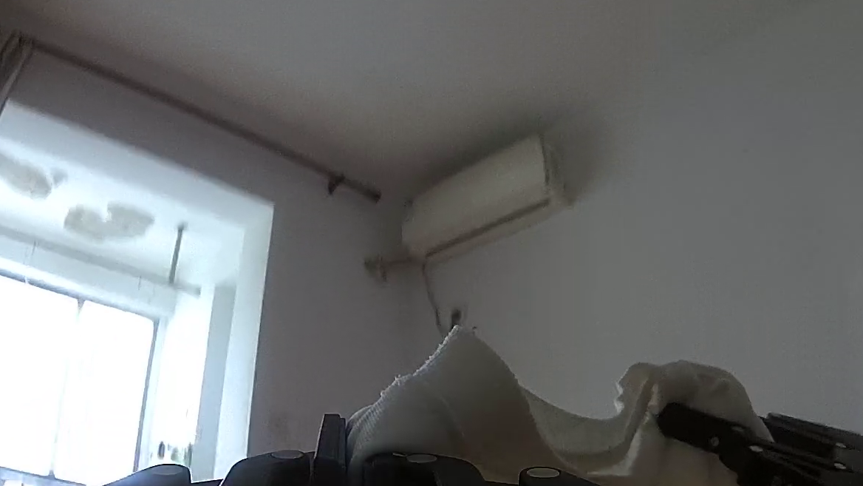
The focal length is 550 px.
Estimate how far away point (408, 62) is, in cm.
216.7
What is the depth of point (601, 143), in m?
2.152
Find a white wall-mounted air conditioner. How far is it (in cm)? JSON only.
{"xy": [510, 189], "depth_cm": 237.0}
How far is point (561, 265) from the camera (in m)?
2.170
